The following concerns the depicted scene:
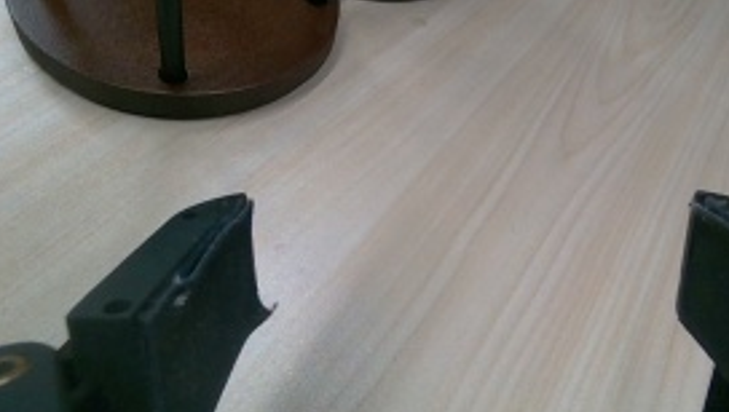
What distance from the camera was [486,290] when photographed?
17.2cm

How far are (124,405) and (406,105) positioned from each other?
159mm

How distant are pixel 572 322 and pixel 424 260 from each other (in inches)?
1.89

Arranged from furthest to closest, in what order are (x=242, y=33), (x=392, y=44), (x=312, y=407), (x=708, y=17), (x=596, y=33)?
(x=708, y=17) > (x=596, y=33) > (x=392, y=44) > (x=242, y=33) > (x=312, y=407)

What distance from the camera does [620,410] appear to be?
15.8cm

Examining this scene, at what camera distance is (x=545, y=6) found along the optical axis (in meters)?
0.265

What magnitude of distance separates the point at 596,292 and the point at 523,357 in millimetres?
36

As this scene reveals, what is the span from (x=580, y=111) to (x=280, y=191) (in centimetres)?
12.6

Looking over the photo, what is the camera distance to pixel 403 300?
0.165 meters

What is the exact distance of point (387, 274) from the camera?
0.555 feet

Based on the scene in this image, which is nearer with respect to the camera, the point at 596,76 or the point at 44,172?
the point at 44,172

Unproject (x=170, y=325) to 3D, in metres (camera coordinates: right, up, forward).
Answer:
(-0.023, -0.014, 0.071)

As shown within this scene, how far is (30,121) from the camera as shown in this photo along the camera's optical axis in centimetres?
17.7

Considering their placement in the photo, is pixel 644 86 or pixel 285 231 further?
pixel 644 86

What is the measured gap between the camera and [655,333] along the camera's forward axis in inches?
6.86

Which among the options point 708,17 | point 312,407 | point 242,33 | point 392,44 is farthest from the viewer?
point 708,17

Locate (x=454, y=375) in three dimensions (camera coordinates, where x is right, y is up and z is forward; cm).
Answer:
(2.4, -4.6, 15.6)

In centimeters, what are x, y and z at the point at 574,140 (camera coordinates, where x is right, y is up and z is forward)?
(8.1, 2.5, 21.7)

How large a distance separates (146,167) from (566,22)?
0.194 metres

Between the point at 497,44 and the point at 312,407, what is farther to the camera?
the point at 497,44

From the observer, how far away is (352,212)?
179 mm

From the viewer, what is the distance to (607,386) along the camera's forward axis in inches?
6.36
